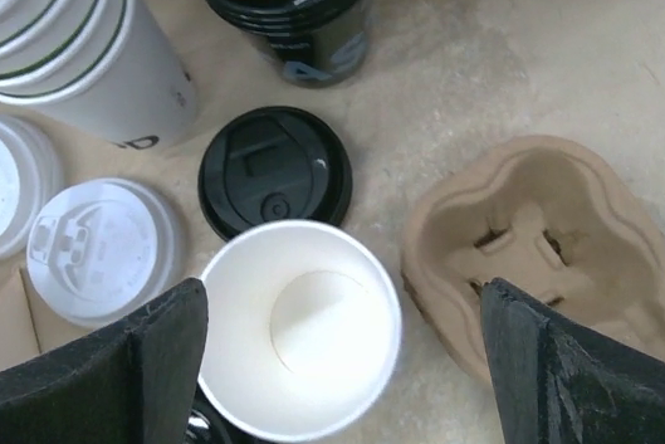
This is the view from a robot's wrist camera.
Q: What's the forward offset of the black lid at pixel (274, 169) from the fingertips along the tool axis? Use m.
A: 0.134 m in the pointing direction.
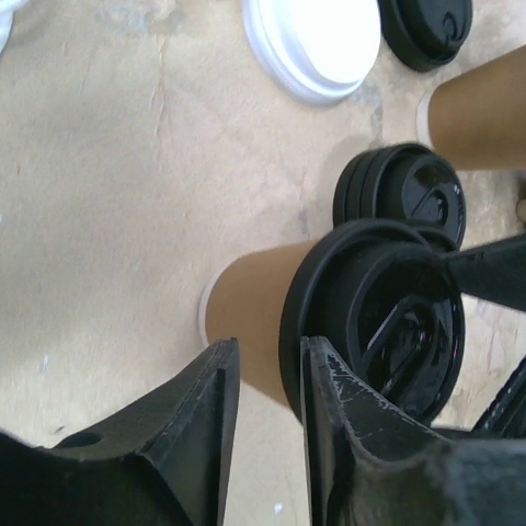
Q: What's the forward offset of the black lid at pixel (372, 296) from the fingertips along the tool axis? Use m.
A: 0.017 m in the pointing direction.
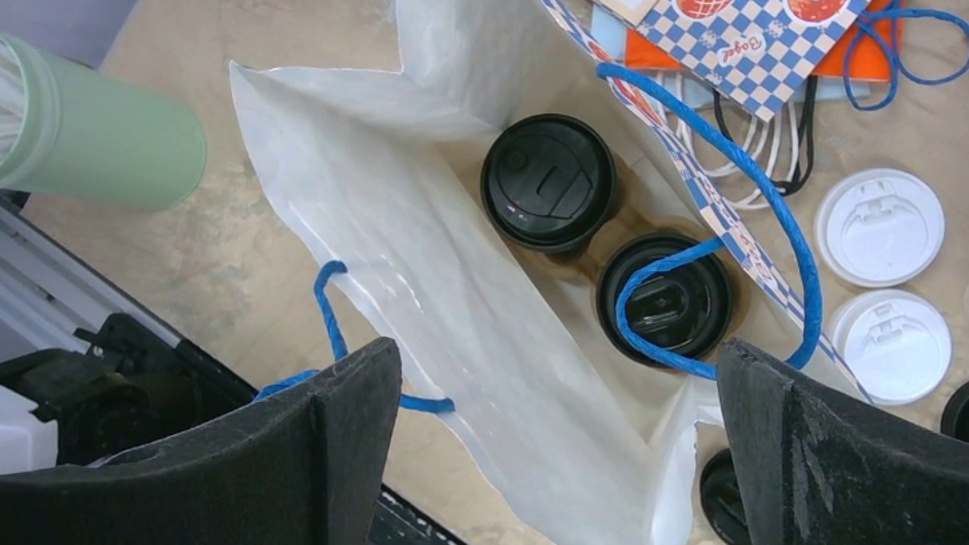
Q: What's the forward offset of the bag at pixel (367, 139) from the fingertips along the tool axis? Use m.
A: 0.190 m in the pointing direction.
